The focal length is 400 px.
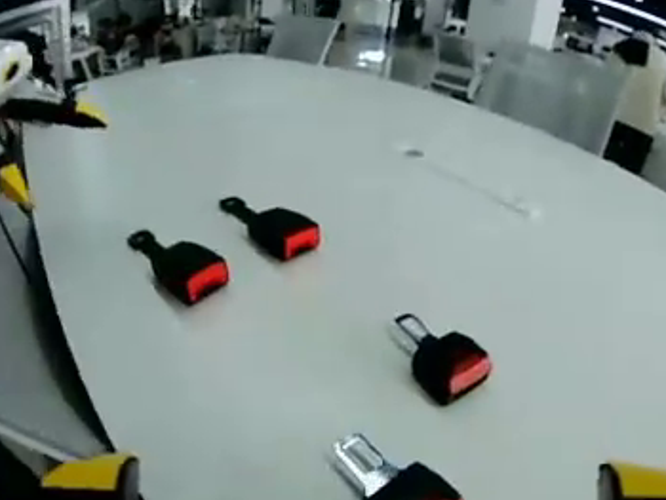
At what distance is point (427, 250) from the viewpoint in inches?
17.64

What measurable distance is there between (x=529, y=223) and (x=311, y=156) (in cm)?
36.1

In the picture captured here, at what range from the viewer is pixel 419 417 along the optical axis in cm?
26.5

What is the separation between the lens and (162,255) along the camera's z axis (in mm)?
361

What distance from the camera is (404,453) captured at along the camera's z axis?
240mm

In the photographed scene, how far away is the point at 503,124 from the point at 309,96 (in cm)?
55.6

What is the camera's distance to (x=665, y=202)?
30.51 inches

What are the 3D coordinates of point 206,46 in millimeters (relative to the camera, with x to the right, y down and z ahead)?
(-1744, -2833, 4854)

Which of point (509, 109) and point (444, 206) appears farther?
point (509, 109)

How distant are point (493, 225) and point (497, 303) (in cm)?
17.1

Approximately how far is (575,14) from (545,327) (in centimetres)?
711.5

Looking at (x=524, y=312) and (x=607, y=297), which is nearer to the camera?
(x=524, y=312)

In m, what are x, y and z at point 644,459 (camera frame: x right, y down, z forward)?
(0.260, 0.168, 0.226)

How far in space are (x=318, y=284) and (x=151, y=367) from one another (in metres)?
0.173

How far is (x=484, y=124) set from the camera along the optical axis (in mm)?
1002

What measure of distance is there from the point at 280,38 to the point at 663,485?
2.126 meters

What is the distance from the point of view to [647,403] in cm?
27.3

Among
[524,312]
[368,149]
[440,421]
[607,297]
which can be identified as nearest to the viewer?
[440,421]

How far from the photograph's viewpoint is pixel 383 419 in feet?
0.864

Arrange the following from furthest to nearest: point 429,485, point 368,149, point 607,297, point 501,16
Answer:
point 501,16 → point 368,149 → point 607,297 → point 429,485

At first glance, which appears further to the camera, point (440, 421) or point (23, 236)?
point (23, 236)

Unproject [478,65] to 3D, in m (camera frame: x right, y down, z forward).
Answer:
(1.277, -1.691, 3.189)

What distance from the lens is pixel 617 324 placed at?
36.6 cm
